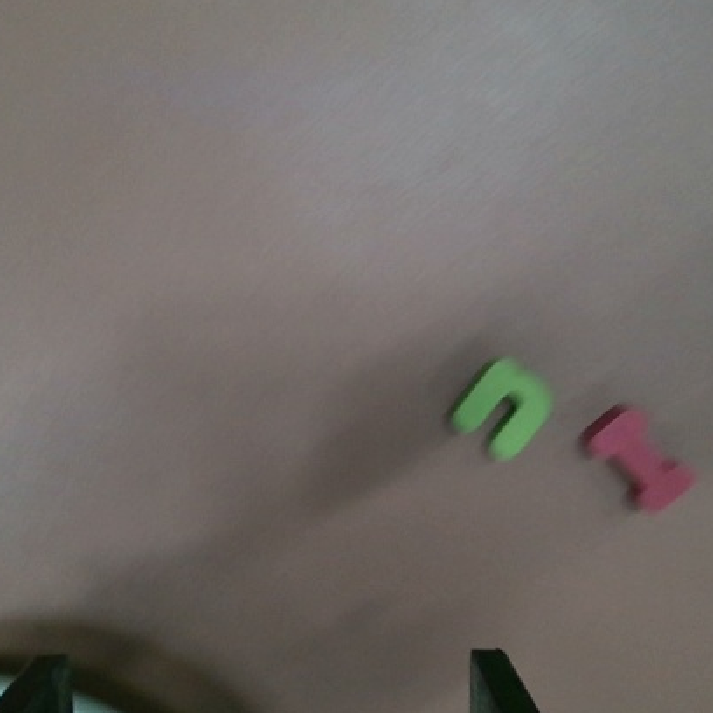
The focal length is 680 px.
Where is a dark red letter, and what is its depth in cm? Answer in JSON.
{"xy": [638, 460], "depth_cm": 20.3}
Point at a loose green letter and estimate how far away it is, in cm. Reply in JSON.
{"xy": [528, 409], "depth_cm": 20.0}
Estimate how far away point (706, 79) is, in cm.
18.2
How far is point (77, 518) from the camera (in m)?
0.226
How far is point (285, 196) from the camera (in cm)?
19.7
